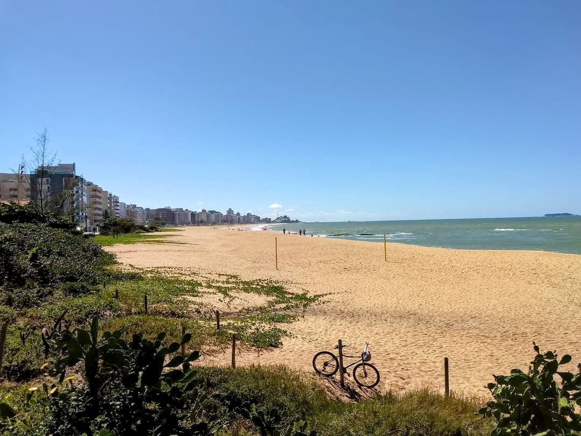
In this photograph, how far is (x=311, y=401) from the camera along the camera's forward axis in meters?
6.15

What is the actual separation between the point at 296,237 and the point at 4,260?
60.2 metres

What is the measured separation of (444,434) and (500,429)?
307 centimetres

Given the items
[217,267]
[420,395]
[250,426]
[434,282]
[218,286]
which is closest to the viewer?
[250,426]

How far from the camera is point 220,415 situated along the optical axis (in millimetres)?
5184

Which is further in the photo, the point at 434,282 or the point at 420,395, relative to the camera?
the point at 434,282

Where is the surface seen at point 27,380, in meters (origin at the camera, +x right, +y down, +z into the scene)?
(-4.45, 2.74, 5.72)

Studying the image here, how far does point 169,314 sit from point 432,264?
2268 cm

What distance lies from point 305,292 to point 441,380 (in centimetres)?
1019

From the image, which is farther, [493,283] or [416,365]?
[493,283]

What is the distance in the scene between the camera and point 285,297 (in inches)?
651

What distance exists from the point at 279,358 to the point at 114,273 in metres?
11.7

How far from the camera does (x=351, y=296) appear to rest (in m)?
17.4

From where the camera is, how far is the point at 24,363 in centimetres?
609

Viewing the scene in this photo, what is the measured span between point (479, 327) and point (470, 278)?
1049 centimetres

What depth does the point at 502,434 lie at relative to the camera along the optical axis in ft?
7.52

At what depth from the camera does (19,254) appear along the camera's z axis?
13555 millimetres

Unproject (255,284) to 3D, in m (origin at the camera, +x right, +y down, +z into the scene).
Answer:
(-1.98, 3.79, 19.33)

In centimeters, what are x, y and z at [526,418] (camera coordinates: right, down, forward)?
(162, 138, 233)

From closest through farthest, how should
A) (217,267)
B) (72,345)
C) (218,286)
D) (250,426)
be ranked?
(72,345) → (250,426) → (218,286) → (217,267)

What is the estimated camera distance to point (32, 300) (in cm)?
1023

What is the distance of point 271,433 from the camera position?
172 cm

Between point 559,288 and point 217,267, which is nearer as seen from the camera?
point 559,288
